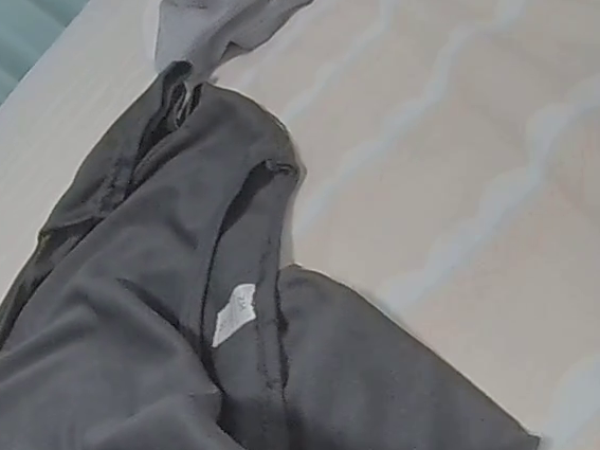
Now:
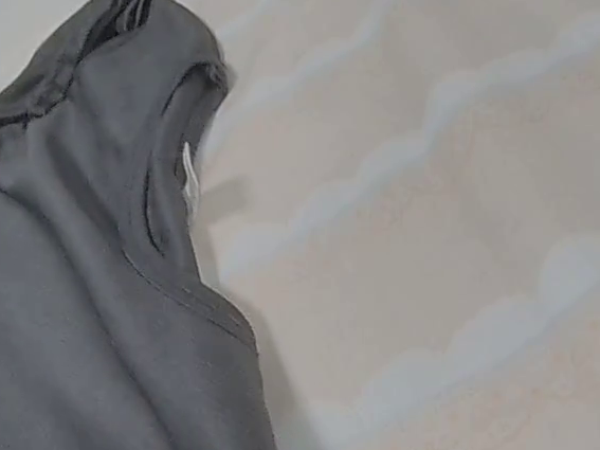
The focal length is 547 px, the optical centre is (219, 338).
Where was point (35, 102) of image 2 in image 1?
[98, 206]
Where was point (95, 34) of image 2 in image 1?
[148, 134]
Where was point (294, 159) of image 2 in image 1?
[411, 211]
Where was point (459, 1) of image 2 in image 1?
[518, 43]
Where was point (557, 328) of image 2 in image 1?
out of view
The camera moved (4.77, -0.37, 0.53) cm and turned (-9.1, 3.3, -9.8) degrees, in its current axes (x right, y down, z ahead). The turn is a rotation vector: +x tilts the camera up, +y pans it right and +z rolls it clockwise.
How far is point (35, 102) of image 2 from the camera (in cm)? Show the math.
In image 1: (98, 206)
Lens distortion: too large to triangulate
Depth by eye ≈ 35.6 cm
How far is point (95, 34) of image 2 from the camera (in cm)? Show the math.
In image 1: (148, 134)
Lens distortion: too large to triangulate
Depth by eye ≈ 33.9 cm
